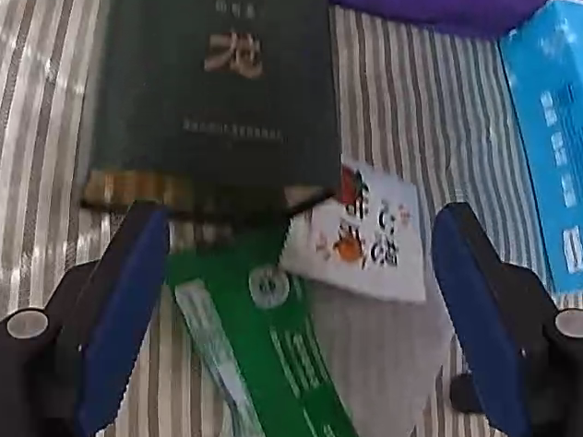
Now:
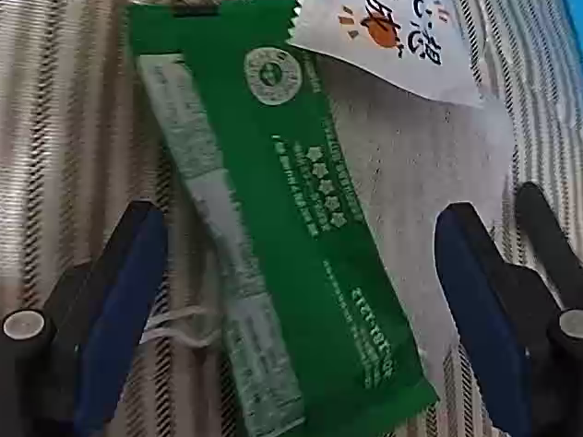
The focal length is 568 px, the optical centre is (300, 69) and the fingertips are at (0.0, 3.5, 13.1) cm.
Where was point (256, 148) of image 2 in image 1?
[256, 339]
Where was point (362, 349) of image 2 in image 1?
out of view
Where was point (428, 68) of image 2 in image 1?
[386, 272]
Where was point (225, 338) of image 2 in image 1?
out of view
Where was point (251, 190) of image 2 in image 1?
[253, 367]
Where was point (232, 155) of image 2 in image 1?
[240, 347]
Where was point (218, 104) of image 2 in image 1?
[229, 314]
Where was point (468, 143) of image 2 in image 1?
[413, 330]
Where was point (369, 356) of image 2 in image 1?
out of view
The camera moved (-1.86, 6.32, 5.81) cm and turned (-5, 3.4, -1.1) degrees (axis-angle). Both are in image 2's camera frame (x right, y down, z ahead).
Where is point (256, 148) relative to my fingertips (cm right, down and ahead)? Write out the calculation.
In image 1: (256, 339)
Lens distortion: too large to triangulate
Estimated depth: about 13.9 cm
Right of the camera = (x - centre x) * depth / focal length = (256 - 300) * 13.9 / 568 = -1.1 cm
Down from the camera = (y - centre y) * depth / focal length = (148 - 69) * 13.9 / 568 = 1.9 cm
From the fingertips = (right, down, depth) - fingertips = (-1.1, 1.9, 13.9) - (0.0, 3.5, 13.1) = (-1.1, -1.6, 0.8) cm
If I closed now, would that point be between the fingertips? maybe
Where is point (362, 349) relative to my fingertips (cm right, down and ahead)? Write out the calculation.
In image 1: out of view, so can't triangulate
Estimated depth: about 13.1 cm
Right of the camera: about 1.6 cm
Down from the camera: about 7.1 cm
From the fingertips = (right, down, depth) - fingertips = (1.6, 7.1, 13.1) - (0.0, 3.5, 13.1) = (1.6, 3.6, 0.0) cm
If I closed now, would that point be between the fingertips? no
